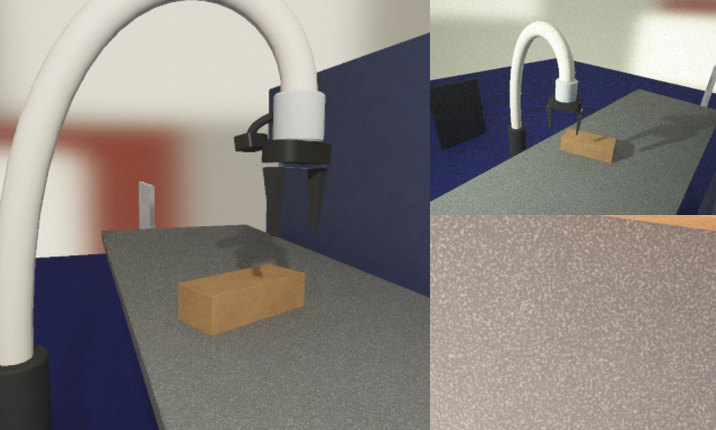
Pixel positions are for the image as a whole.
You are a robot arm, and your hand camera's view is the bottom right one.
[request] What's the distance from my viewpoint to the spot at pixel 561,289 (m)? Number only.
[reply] 0.301
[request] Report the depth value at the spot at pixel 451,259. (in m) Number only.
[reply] 0.304
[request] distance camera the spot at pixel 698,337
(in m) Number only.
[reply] 0.299
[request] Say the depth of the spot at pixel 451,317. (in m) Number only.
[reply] 0.316
